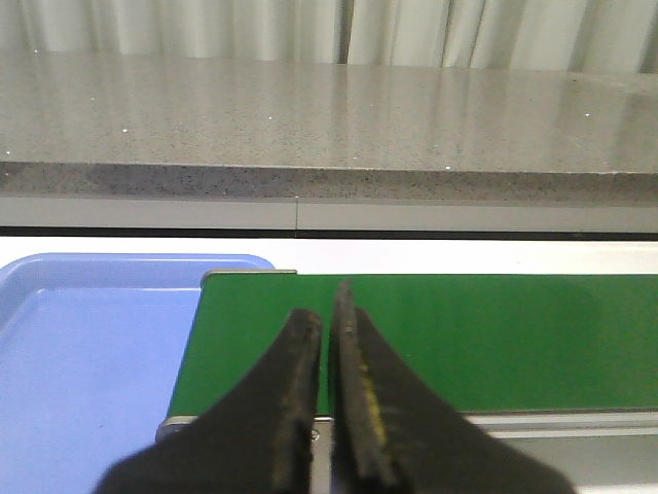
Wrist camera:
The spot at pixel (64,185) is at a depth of 56.9 cm.
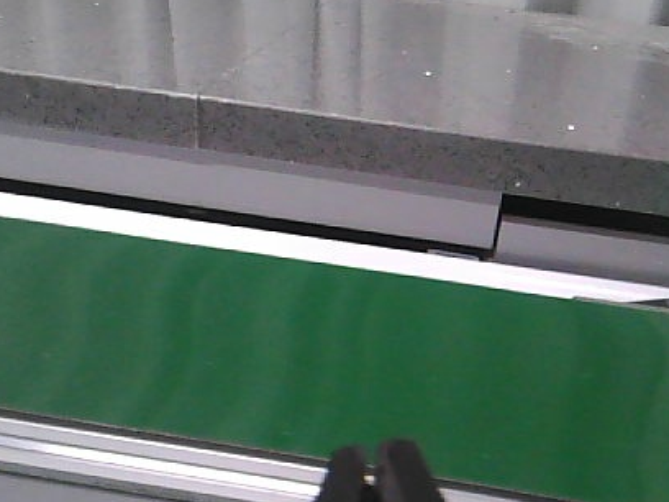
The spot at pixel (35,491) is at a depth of 35.6 cm.
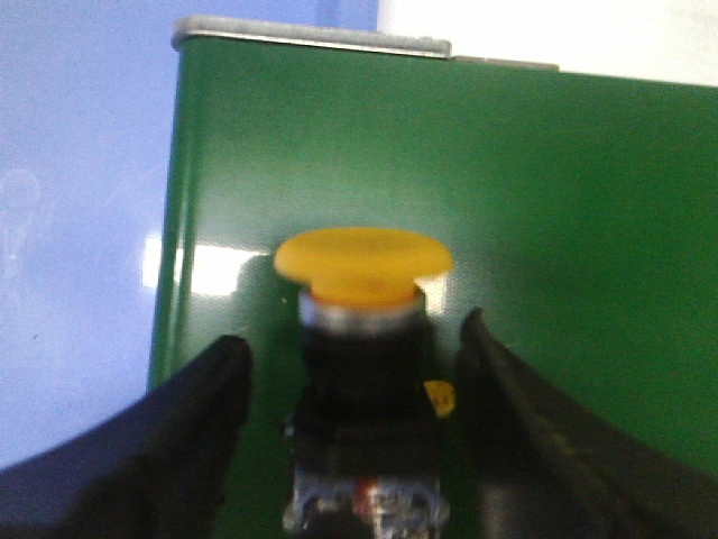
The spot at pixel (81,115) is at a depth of 21.7 cm.
